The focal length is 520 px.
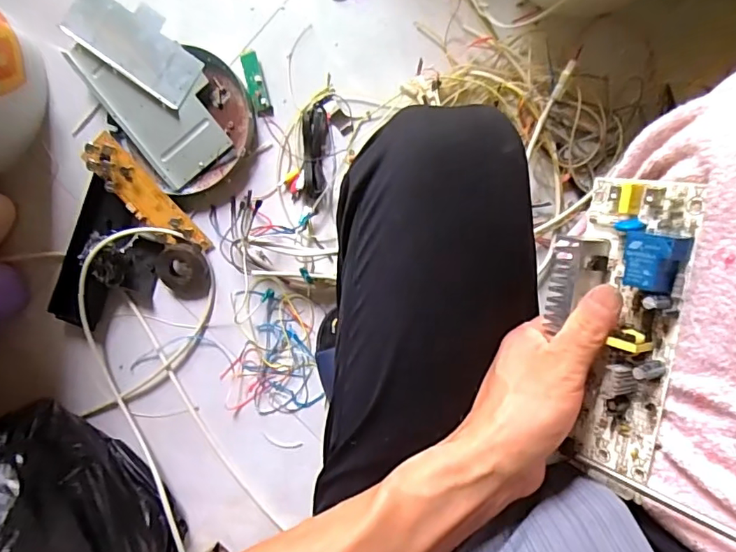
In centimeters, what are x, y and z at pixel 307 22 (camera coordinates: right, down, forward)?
(-8.2, -34.5, 70.2)

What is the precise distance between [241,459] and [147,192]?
0.398 meters

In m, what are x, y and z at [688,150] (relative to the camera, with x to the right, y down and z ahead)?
(0.178, -0.070, 0.286)

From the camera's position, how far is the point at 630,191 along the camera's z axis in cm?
30.3

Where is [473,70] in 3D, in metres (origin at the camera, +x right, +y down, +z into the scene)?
(0.135, -0.262, 0.660)

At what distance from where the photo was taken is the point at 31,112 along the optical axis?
2.367 ft

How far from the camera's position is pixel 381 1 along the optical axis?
69.1 centimetres

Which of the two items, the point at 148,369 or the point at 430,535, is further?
the point at 148,369

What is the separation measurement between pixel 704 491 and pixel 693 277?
117mm

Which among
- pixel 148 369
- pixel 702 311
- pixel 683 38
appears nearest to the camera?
pixel 702 311

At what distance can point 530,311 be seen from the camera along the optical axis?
0.363m

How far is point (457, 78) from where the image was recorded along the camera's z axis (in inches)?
26.03

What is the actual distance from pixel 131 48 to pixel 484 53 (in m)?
0.474

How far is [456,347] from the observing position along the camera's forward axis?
330 millimetres

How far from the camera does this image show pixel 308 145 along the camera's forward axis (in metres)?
0.696

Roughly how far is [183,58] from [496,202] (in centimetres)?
55.4

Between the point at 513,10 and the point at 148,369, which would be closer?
the point at 513,10

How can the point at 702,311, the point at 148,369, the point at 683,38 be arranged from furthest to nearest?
1. the point at 148,369
2. the point at 683,38
3. the point at 702,311

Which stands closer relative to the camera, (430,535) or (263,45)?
(430,535)

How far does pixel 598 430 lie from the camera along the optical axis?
1.095 ft

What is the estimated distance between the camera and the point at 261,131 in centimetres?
71.3

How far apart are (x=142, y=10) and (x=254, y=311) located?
0.434 m

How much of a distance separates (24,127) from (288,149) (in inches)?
14.49
